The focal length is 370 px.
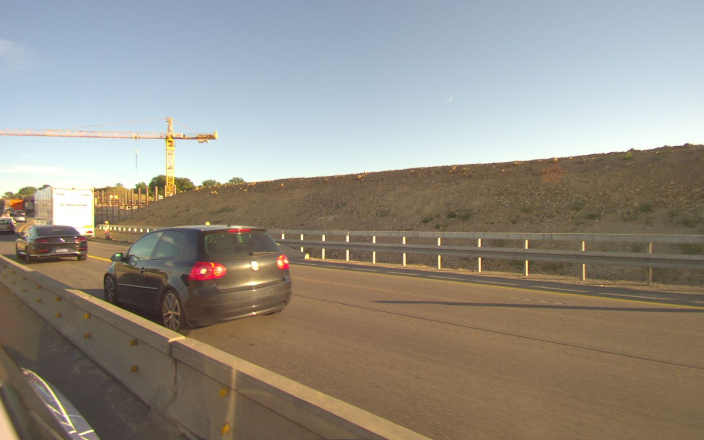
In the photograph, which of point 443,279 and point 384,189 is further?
point 384,189

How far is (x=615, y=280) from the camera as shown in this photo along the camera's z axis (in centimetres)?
920

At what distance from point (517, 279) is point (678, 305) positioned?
3349mm

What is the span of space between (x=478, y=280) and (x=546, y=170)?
11.8 metres

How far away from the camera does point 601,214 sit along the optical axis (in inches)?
552

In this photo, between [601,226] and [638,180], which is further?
[638,180]

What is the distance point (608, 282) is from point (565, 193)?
8.25 metres

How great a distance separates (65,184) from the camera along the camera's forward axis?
25689 millimetres

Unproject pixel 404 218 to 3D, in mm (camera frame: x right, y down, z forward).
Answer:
(3125, -27, 19760)

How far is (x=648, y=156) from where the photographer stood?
16.0 metres

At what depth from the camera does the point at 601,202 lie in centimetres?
1476

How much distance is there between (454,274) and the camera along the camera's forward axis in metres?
10.2

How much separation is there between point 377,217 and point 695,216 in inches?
522

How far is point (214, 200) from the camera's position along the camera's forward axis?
119 ft

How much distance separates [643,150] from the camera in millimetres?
16918

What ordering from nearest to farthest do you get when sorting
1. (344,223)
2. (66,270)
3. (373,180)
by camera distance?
(66,270), (344,223), (373,180)

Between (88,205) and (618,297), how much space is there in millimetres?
31210

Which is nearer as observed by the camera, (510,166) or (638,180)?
(638,180)

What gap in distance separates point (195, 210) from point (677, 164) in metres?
35.2

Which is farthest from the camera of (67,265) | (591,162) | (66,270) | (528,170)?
(528,170)

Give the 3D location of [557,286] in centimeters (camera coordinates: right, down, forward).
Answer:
(467, 145, 809)

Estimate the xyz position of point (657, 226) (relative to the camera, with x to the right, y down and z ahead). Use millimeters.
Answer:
(10528, 233, 12375)

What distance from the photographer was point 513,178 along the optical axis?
61.6ft
